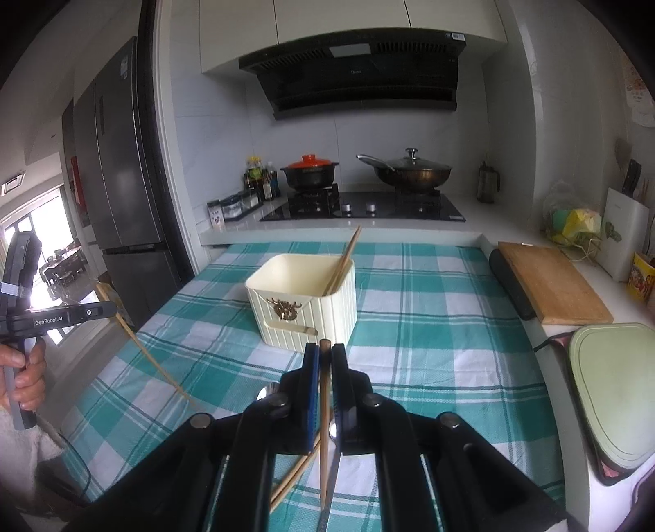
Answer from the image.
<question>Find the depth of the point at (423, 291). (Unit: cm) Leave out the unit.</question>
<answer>53</answer>
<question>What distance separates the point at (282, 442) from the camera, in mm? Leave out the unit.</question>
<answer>64</answer>
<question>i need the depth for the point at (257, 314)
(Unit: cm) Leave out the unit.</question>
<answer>41</answer>
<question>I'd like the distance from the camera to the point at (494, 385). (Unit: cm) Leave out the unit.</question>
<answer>30</answer>
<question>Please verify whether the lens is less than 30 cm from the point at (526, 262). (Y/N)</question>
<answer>N.</answer>
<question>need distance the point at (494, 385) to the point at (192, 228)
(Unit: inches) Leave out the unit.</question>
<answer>41</answer>
